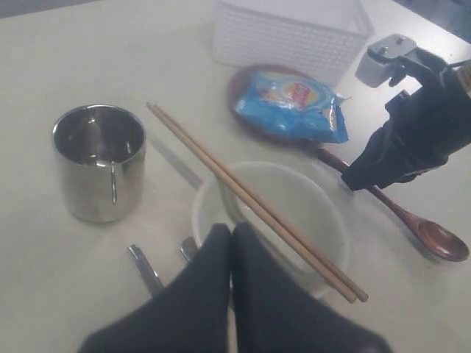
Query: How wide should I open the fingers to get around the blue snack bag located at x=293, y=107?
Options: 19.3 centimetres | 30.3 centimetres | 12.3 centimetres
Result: 12.3 centimetres
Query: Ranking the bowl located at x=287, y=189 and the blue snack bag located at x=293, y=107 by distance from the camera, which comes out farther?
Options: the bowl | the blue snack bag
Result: the blue snack bag
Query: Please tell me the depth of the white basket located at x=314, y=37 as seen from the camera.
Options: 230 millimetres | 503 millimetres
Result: 503 millimetres
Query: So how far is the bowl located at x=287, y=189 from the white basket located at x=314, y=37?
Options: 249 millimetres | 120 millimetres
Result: 249 millimetres
